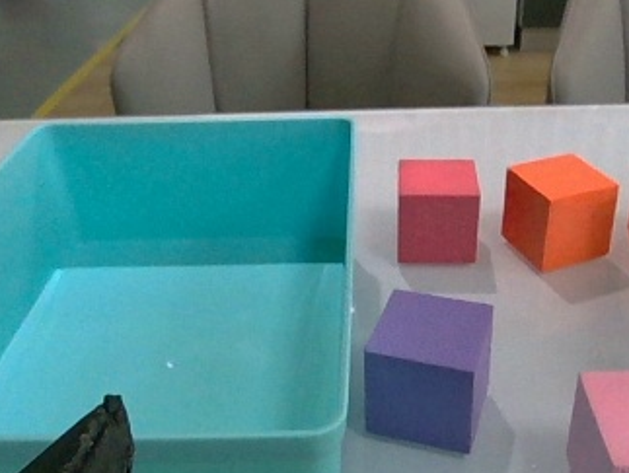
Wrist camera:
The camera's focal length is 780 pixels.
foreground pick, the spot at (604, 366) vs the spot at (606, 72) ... The spot at (604, 366)
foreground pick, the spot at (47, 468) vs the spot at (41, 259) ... The spot at (47, 468)
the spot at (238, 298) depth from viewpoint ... 55.5 cm
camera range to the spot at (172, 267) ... 59.5 cm
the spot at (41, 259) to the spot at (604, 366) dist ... 39.4 cm
